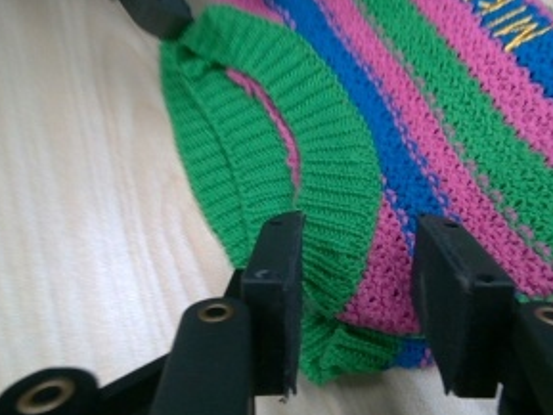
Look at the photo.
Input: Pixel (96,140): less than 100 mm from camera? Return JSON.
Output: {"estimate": false}
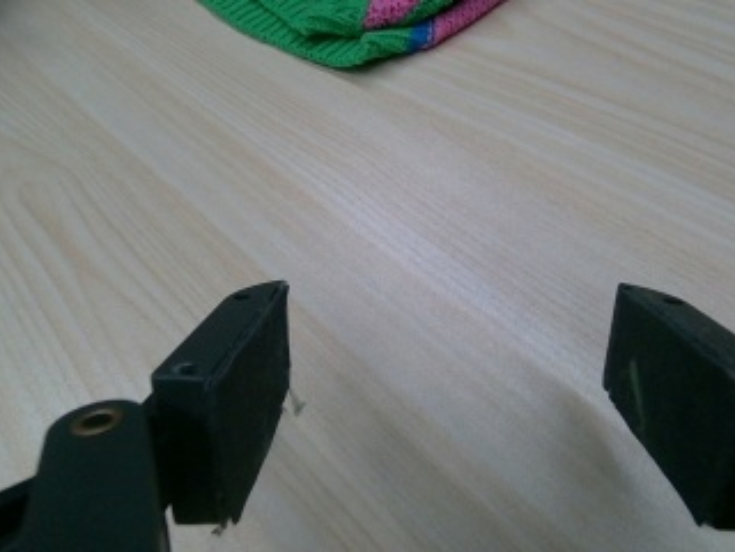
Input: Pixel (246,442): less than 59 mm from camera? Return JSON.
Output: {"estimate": false}
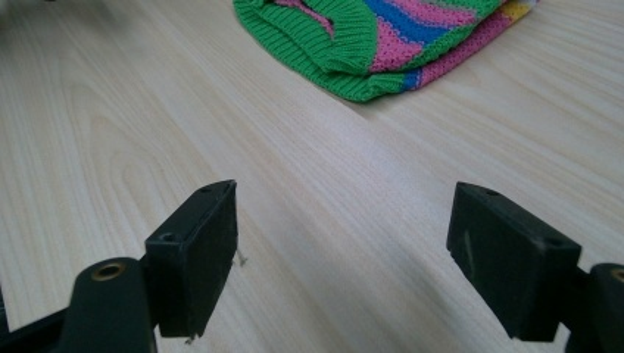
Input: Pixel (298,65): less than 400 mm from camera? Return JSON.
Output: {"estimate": true}
